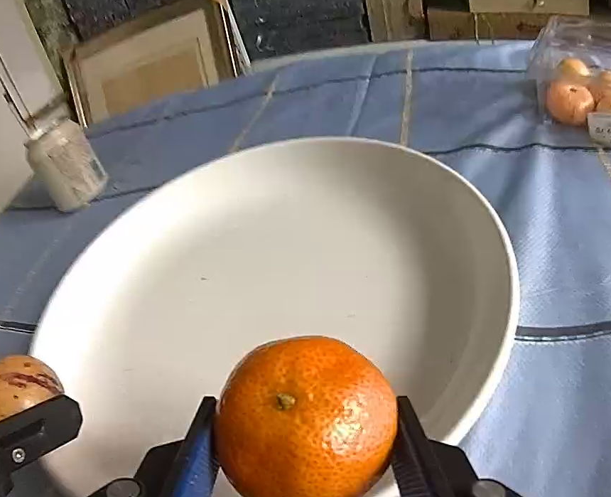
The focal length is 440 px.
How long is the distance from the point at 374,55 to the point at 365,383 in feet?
1.53

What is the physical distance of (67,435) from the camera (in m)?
0.14

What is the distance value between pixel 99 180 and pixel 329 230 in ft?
0.92

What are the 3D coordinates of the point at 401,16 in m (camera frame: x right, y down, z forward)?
(0.268, -0.668, 1.104)

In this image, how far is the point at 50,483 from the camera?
18.1cm

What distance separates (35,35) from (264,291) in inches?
61.14

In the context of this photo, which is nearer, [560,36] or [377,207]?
[377,207]

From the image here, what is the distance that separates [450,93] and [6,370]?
39.4cm

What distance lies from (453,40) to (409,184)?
104.8 cm

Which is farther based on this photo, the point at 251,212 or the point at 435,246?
the point at 251,212

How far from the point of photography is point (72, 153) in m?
0.38

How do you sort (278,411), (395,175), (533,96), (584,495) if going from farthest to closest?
(533,96) > (395,175) > (584,495) > (278,411)

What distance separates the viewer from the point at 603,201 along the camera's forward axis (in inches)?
8.98

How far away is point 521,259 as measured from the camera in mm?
212

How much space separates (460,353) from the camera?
0.535ft

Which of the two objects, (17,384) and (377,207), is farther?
(377,207)

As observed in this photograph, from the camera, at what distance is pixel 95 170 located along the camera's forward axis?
40.9 cm

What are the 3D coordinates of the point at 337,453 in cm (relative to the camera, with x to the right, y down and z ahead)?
(0.7, 4.5, 8.9)

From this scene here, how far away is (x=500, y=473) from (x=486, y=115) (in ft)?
0.94

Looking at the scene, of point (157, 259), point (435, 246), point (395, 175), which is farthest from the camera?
point (157, 259)

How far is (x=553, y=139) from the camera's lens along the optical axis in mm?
287

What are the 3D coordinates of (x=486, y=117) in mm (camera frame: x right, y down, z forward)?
(148, -111, 329)

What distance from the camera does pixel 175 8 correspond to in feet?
3.71
